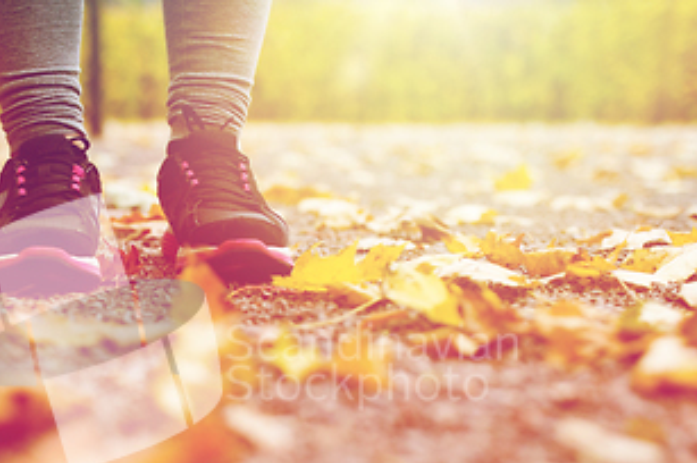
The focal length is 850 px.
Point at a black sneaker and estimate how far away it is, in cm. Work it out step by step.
Position in the image: (219, 209)
Edges: (178, 139), (264, 280)
Size in pixels = sqrt((264 - 178)^2 + (280 - 139)^2) = 165 px
Real size ≈ 13.7 cm
Distance from the camera = focal length * real size / size in pixels = 850 * 13.7 / 165 = 70.6 cm
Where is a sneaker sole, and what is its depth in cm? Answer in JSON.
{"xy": [39, 273], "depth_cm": 62.8}
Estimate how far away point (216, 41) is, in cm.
76.5
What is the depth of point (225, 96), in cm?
78.5
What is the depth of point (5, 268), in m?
0.628
